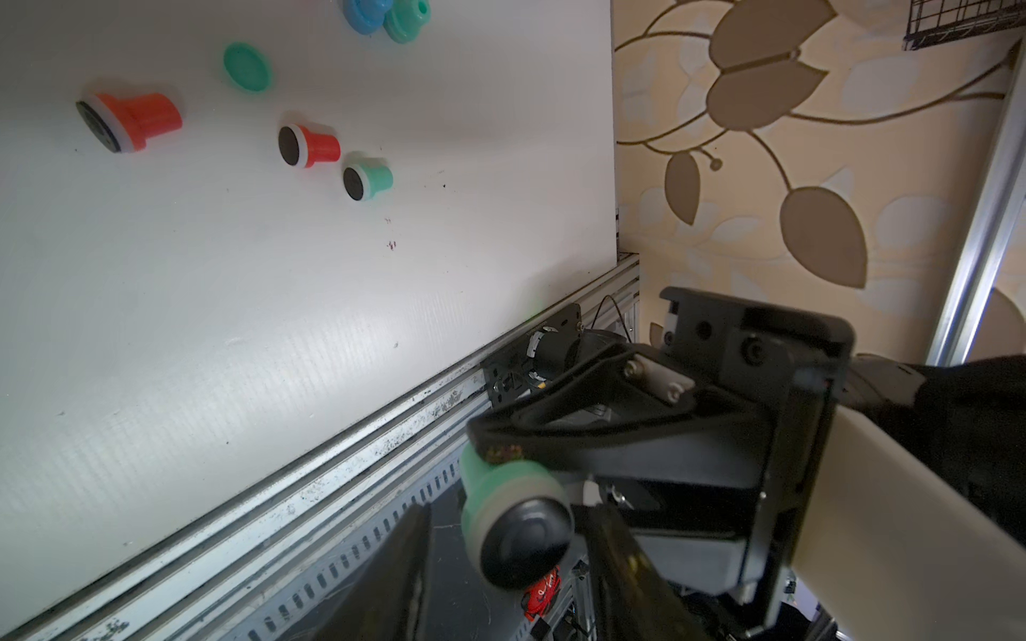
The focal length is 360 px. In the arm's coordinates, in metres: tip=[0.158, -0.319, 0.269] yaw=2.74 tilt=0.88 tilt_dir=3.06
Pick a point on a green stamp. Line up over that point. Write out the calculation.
Green stamp: pixel (513, 516)
Spot straight below the gripper: (512, 521)
Error right in the picture ≈ -0.004 m
Error up in the picture ≈ 0.007 m
Picture right, in the arm's axes = (cos(yaw), sin(yaw)) = (cos(2.74), sin(2.74)) = (-0.920, 0.391)
Picture up, in the arm's axes = (-sin(yaw), cos(yaw)) = (-0.391, -0.920)
Move = error right * picture right + error up * picture up = -0.004 * (-0.920, 0.391) + 0.007 * (-0.391, -0.920) = (0.001, -0.008) m
Target = tip + move = (0.158, -0.319) + (0.001, -0.008) = (0.159, -0.327) m
Distance to move = sqrt(0.001^2 + (-0.008)^2) = 0.008 m
Lined up already (within 0.02 m)? 0.008 < 0.02, so yes
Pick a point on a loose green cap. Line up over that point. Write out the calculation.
Loose green cap: pixel (247, 66)
Spot straight below the gripper: (512, 521)
Error right in the picture ≈ 0.021 m (measured in the arm's xy plane; from this camera angle, the point appears left of the landing spot)
Error up in the picture ≈ 0.170 m
Picture right, in the arm's axes = (cos(yaw), sin(yaw)) = (cos(2.74), sin(2.74)) = (-0.920, 0.391)
Picture up, in the arm's axes = (-sin(yaw), cos(yaw)) = (-0.391, -0.920)
Move = error right * picture right + error up * picture up = 0.021 * (-0.920, 0.391) + 0.170 * (-0.391, -0.920) = (-0.086, -0.148) m
Target = tip + move = (0.158, -0.319) + (-0.086, -0.148) = (0.072, -0.467) m
Distance to move = sqrt((-0.086)^2 + (-0.148)^2) = 0.171 m
Lined up already (within 0.02 m)? 0.171 >= 0.02, so no
